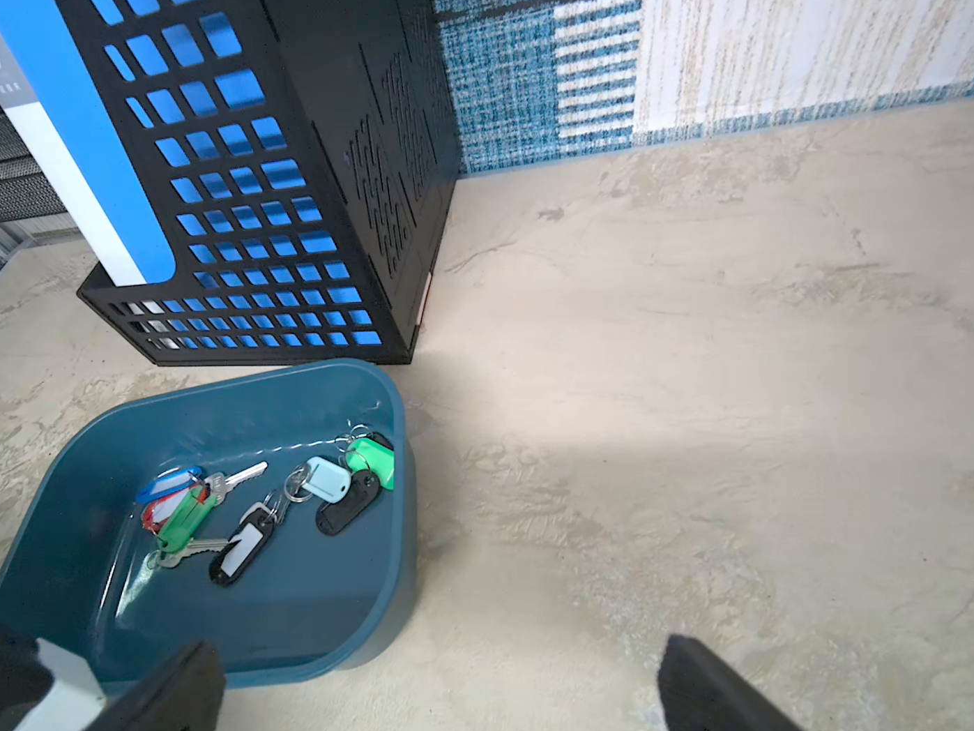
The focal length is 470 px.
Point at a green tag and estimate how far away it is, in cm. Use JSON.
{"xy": [369, 455], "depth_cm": 32.2}
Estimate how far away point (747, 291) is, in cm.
32.7
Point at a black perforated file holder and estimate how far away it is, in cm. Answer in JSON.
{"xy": [276, 95], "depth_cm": 22.5}
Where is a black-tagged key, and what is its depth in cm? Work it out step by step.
Location: (337, 516)
Edges: (318, 529), (376, 474)
Span in the image = √((376 − 318)² + (529 − 474)²) = 80 px
Real span ≈ 5.0 cm
Depth = focal length × real span / span in the image = 470 × 5.0 / 80 = 29.4 cm
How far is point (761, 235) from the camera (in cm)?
34.9
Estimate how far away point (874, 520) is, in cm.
23.7
